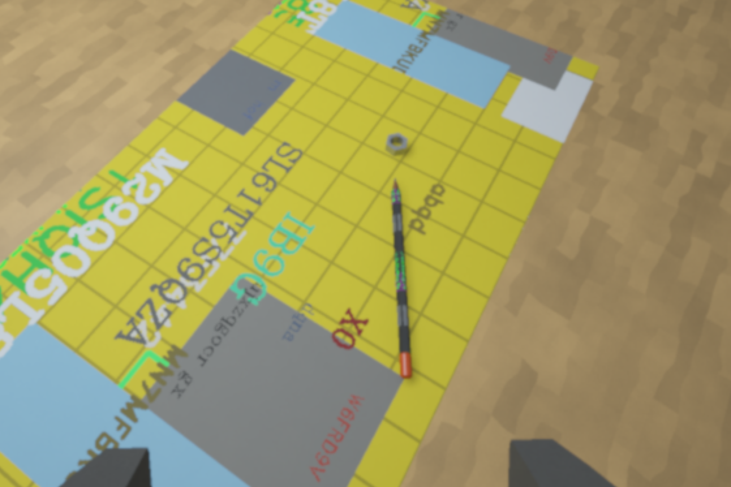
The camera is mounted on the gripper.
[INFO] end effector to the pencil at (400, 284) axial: 25 centimeters.
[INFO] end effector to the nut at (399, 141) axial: 33 centimeters.
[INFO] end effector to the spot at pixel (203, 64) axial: 39 centimeters.
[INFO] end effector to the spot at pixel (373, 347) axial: 22 centimeters.
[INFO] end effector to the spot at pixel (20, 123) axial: 35 centimeters.
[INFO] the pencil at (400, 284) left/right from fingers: Right: 5 centimeters.
